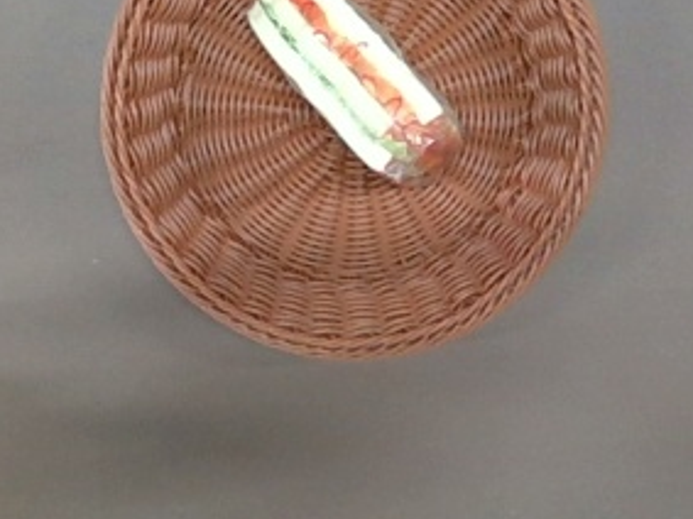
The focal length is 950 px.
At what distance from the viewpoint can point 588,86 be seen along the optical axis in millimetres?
553

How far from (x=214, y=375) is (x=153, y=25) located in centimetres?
23.5

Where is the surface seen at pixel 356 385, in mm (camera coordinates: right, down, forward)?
(7, 87, 652)

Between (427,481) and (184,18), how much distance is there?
0.35 metres

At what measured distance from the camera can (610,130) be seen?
24.38 inches

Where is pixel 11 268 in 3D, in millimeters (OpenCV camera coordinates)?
(-223, 6, 627)

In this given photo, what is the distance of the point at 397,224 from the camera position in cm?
61.7

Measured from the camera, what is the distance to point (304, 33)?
1.712 feet

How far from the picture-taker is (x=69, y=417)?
0.65m

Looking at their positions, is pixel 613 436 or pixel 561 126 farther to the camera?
pixel 613 436

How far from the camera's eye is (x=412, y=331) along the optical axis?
58.7 centimetres

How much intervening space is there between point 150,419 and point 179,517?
0.252ft

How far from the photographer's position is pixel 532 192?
591 mm

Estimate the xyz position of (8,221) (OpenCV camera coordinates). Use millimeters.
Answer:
(-222, -24, 621)

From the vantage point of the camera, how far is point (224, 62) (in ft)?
1.94

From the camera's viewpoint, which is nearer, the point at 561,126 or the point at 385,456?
the point at 561,126

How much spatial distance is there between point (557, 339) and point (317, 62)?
26.3cm

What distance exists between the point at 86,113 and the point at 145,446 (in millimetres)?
230

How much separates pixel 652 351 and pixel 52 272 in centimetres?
41.0

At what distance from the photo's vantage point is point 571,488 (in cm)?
67.2
